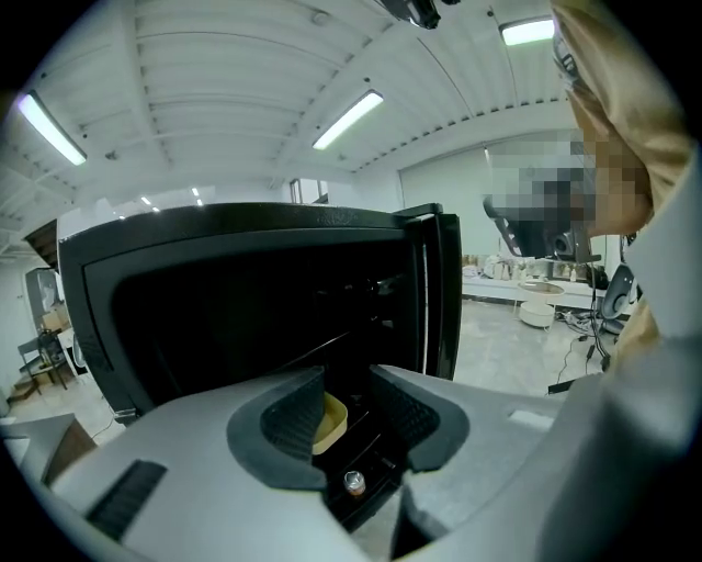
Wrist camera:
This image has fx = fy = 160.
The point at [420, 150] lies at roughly 251.3 cm from the camera.
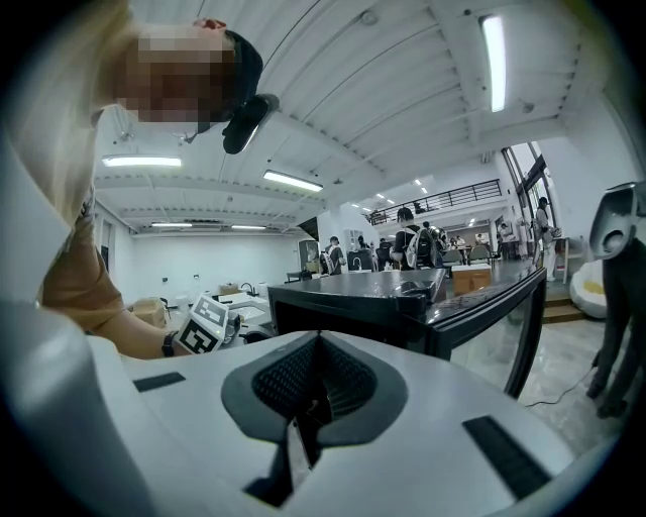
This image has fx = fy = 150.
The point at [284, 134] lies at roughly 180.5 cm from the camera.
